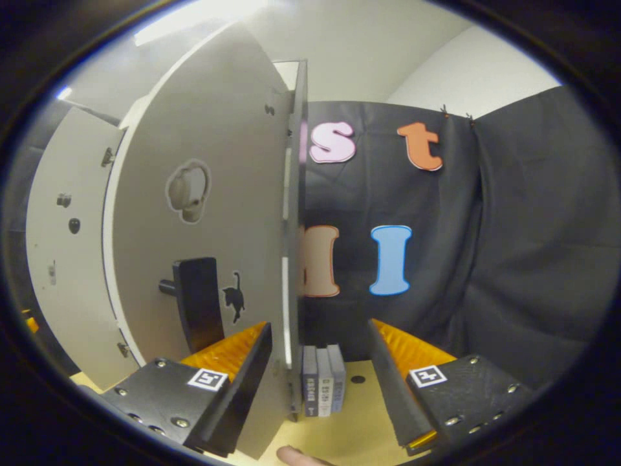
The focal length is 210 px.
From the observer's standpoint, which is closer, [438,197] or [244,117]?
[244,117]

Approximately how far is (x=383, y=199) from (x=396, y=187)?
0.267 feet

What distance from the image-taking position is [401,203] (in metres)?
0.75

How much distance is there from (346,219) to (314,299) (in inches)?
15.26

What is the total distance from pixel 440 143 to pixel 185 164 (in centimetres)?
98.5

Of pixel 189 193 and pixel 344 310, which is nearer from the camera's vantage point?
pixel 189 193

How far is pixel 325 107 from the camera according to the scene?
809 mm

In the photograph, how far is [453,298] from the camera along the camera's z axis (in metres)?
0.73

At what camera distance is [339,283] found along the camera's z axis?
0.79 metres

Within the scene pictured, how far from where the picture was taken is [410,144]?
734 mm

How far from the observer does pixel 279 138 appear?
290 millimetres

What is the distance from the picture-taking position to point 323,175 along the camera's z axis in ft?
2.61

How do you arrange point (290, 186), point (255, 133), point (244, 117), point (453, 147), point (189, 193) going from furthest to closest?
point (453, 147) > point (290, 186) > point (255, 133) > point (244, 117) > point (189, 193)

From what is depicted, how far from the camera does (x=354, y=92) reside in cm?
175.0

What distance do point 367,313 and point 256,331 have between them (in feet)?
2.50

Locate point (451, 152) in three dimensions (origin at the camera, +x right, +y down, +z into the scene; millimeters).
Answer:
(621, -413, 699)

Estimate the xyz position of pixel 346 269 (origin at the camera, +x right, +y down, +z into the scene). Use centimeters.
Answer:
(14.0, 16.1, 78.4)

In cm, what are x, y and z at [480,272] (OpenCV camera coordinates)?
(73.9, 19.2, 65.7)

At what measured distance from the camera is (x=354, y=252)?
77.9 centimetres

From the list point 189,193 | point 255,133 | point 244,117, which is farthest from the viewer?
point 255,133

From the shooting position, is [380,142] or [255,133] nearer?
[255,133]

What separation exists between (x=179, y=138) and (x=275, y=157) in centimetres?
17.7

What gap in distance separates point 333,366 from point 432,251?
0.61 m
